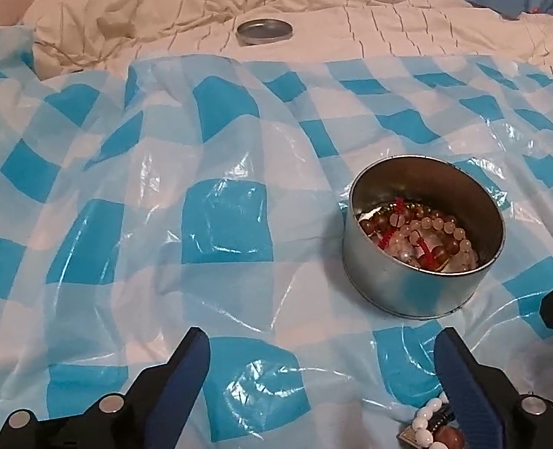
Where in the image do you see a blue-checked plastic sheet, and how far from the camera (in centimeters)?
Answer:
[93, 223], 21 cm
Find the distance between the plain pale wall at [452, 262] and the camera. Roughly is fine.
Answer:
The camera can't see the plain pale wall from here.
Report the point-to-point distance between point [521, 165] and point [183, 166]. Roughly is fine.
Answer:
Best guess: 28 cm.
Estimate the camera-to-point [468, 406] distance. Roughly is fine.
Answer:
7 cm.
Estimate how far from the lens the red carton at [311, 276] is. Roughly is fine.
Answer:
I can't spot any red carton.
